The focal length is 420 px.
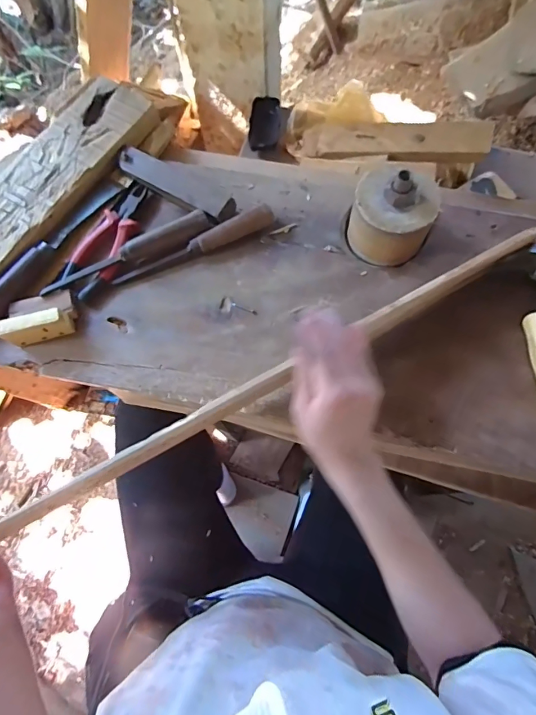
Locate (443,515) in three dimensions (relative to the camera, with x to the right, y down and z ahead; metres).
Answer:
(0.491, 0.440, 1.161)

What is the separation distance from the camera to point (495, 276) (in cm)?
52.9

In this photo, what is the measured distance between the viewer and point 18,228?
56.9cm

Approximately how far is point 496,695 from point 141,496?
50.0cm

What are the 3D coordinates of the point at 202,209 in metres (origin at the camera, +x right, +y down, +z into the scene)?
(-0.089, -0.202, 0.568)

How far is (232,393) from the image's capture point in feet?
1.446

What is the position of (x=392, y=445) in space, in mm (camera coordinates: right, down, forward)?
(144, 101, 480)

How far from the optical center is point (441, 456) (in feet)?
1.559

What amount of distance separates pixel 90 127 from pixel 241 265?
0.315 metres

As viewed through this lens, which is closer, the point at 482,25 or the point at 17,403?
the point at 17,403

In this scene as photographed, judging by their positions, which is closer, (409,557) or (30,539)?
(409,557)

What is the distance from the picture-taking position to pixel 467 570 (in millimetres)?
1041

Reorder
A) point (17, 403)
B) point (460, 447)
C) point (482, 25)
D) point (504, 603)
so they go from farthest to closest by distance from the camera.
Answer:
point (482, 25)
point (17, 403)
point (504, 603)
point (460, 447)

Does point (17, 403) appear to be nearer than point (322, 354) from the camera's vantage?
No

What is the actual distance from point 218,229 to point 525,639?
119.1cm

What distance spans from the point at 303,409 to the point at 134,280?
30.6cm

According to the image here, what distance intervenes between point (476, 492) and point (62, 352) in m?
0.579

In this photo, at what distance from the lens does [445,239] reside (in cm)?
56.0

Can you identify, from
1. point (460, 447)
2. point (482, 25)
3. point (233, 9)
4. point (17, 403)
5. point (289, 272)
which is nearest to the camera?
point (460, 447)

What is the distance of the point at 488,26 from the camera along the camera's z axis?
1.608m

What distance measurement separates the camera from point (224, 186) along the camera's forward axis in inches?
23.75

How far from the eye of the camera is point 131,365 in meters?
0.532

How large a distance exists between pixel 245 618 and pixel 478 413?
341 mm
